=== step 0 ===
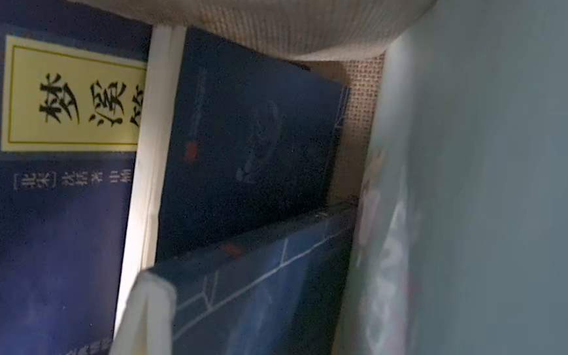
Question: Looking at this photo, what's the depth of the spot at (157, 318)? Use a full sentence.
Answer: The spot at (157, 318) is at a depth of 8.4 centimetres.

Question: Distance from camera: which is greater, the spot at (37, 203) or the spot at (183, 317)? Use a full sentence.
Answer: Between the spot at (37, 203) and the spot at (183, 317), the greater distance from the camera belongs to the spot at (37, 203).

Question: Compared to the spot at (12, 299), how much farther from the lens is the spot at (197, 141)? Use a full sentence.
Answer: The spot at (197, 141) is farther from the camera than the spot at (12, 299) by 3.8 centimetres.

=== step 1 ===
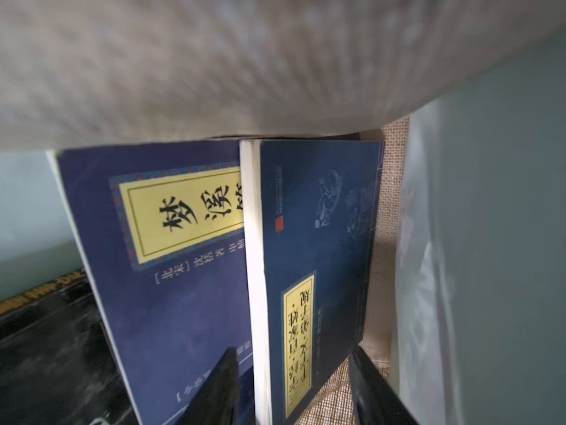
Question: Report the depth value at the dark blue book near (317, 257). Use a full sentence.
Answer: By my estimate, the dark blue book near (317, 257) is 15.3 centimetres from the camera.

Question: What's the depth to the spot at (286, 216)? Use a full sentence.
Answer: The range from the camera to the spot at (286, 216) is 12.7 centimetres.

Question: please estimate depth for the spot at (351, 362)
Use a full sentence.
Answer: The spot at (351, 362) is at a depth of 8.7 centimetres.

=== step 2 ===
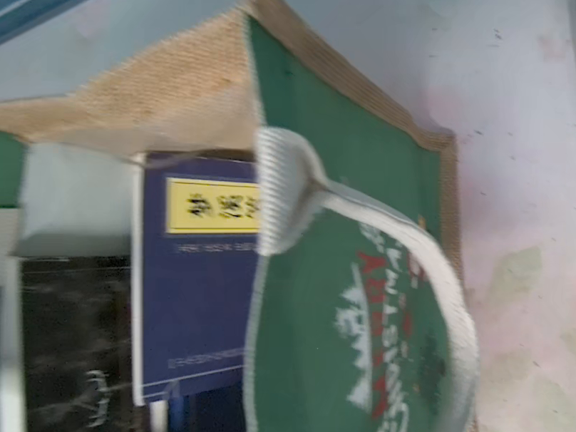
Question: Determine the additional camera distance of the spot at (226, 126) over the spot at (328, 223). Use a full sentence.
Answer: Along the optical axis, the spot at (226, 126) lies beyond the spot at (328, 223) by 8.4 centimetres.

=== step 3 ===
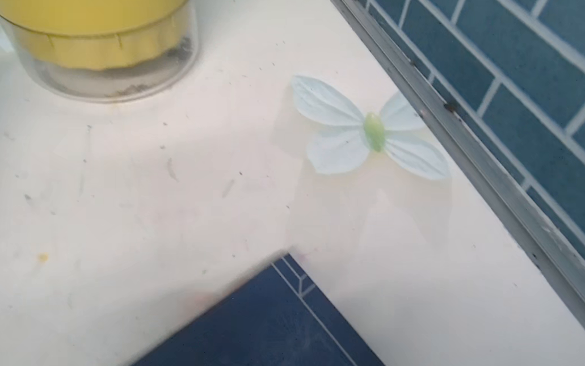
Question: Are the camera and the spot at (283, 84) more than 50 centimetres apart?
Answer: no

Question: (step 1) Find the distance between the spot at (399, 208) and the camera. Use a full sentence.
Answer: The range from the camera to the spot at (399, 208) is 18.5 centimetres.

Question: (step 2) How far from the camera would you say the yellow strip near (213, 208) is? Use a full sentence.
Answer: From where the picture was taken, the yellow strip near (213, 208) is about 30.4 centimetres away.

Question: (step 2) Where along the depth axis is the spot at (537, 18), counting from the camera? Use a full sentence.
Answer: The picture puts the spot at (537, 18) at a depth of 33.5 centimetres.

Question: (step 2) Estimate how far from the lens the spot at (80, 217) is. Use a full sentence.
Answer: The picture puts the spot at (80, 217) at a depth of 28.9 centimetres.

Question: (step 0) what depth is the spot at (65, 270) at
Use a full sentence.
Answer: The z-distance from the camera to the spot at (65, 270) is 13.5 centimetres.

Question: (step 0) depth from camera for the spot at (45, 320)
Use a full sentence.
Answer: The depth of the spot at (45, 320) is 13.1 centimetres.

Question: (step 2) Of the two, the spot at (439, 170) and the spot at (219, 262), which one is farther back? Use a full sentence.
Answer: Between the spot at (439, 170) and the spot at (219, 262), the object deeper in the scene is the spot at (439, 170).

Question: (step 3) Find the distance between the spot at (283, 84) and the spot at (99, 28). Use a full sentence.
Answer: The segment joining the spot at (283, 84) and the spot at (99, 28) has a length of 11.6 centimetres.

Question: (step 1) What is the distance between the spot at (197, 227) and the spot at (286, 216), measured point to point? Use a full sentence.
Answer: The spot at (197, 227) and the spot at (286, 216) are 4.6 centimetres apart.

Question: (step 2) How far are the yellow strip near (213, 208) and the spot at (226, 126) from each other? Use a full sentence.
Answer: The segment joining the yellow strip near (213, 208) and the spot at (226, 126) has a length of 5.7 centimetres.

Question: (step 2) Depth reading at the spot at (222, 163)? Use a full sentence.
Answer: Along the camera's viewing axis, the spot at (222, 163) is 30.9 centimetres out.

